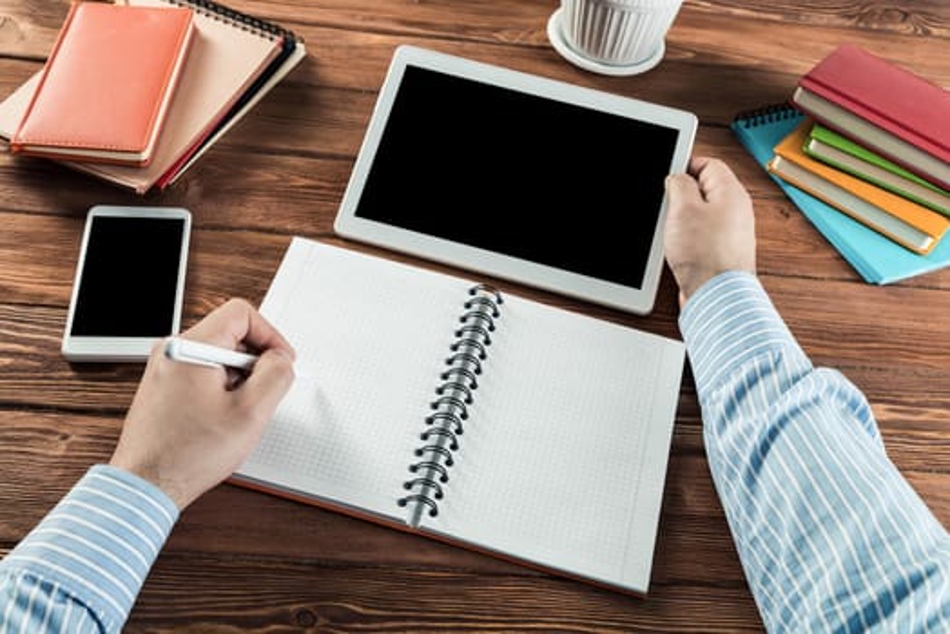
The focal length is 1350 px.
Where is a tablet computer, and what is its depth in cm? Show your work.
Position in the image: (519, 176)
Edge pixels: (363, 144), (664, 209)
Size in the image = √((664 − 363)² + (209 − 144)²) = 308 px
Physical size ≈ 23.9 cm
Distance from the camera = focal length × physical size / size in the image = 1350 × 23.9 / 308 = 104.8 cm
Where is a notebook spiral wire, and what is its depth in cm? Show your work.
Position in the image: (452, 403)
Edge pixels: (412, 524), (488, 287)
Size in the image = √((488 − 412)² + (524 − 287)²) = 249 px
Physical size ≈ 17.5 cm
Distance from the camera = focal length × physical size / size in the image = 1350 × 17.5 / 249 = 94.9 cm
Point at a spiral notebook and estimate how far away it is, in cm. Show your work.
Position in the image: (472, 415)
Edge pixels: (261, 310), (660, 488)
Size in the image = √((660 − 261)² + (488 − 310)²) = 437 px
Physical size ≈ 30.7 cm
Distance from the camera = focal length × physical size / size in the image = 1350 × 30.7 / 437 = 94.8 cm
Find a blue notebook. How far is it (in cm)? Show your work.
Position in the image: (827, 216)
Edge pixels: (738, 115), (907, 278)
Size in the image = √((907 − 738)² + (278 − 115)²) = 235 px
Physical size ≈ 18.5 cm
Distance from the camera = focal length × physical size / size in the image = 1350 × 18.5 / 235 = 106.3 cm
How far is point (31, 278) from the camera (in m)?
0.990
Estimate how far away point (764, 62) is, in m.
1.178
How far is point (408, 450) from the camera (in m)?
0.930
